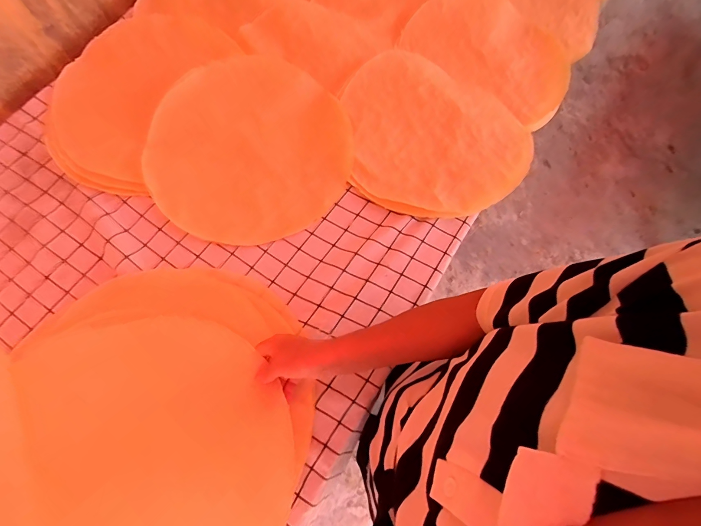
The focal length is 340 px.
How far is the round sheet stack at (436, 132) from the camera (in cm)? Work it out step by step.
Edge pixels: (353, 132), (531, 132)
Physical span ≈ 32.9 cm
Span in pixels = 531 - 353 = 178 px
Depth = focal length × physical span / span in pixels = 340 × 32.9 / 178 = 62.8 cm
